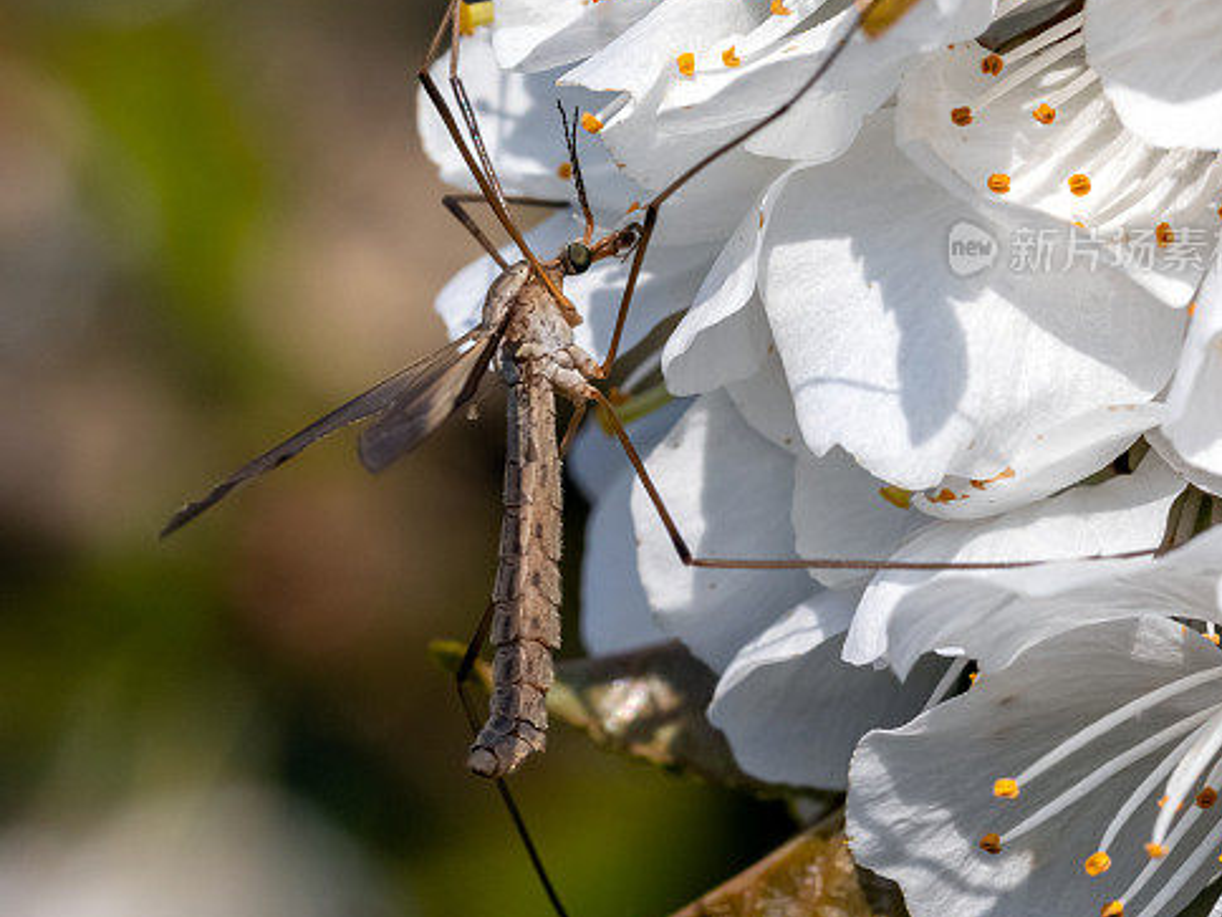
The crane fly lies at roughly 12.7 cm from the camera.
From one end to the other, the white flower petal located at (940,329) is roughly 1.3 cm.
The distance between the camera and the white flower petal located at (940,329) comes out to 10.3 cm.
